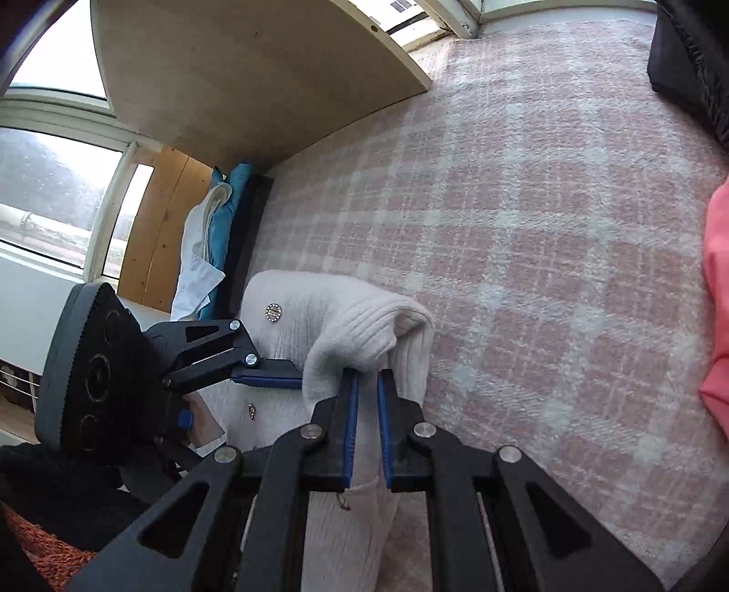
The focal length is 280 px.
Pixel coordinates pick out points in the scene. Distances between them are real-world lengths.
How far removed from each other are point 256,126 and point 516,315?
0.422 metres

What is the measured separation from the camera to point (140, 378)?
103 millimetres

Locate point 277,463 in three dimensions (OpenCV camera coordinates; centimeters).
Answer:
(-2.5, 4.4, 6.6)

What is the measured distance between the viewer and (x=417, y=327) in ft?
0.398

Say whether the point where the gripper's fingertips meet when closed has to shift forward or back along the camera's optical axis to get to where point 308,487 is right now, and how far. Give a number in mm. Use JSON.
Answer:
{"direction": "back", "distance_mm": 62}

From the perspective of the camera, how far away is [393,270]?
0.577 feet

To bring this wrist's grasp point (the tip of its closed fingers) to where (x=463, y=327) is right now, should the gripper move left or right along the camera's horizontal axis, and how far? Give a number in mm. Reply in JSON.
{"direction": "right", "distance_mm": 47}

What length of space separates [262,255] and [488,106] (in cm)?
32.9

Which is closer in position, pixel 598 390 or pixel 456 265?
pixel 598 390

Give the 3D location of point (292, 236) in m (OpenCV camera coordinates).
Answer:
(-0.084, -0.077, 0.306)

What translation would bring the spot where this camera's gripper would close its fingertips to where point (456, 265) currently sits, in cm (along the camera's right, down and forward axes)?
(4.7, -5.7, 1.3)

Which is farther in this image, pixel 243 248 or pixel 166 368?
pixel 243 248

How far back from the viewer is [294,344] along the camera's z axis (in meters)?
0.162

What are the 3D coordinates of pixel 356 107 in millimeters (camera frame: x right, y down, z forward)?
(-11, -208, 243)

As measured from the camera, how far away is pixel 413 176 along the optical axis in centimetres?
17.9

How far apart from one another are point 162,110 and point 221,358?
501mm

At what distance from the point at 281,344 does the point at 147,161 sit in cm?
73.1

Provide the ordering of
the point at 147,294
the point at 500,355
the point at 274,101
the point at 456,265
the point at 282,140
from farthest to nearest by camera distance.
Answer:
the point at 147,294 → the point at 282,140 → the point at 274,101 → the point at 456,265 → the point at 500,355

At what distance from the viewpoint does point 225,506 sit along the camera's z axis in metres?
0.051

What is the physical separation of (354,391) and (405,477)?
0.044 meters

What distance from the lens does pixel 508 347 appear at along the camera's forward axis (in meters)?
0.112

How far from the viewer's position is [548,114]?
4.17 inches

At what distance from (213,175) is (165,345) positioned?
46.4cm

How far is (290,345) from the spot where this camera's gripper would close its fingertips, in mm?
59

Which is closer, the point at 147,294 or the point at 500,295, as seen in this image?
the point at 500,295

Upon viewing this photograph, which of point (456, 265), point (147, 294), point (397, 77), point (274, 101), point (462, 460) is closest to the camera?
point (462, 460)

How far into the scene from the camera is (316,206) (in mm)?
278
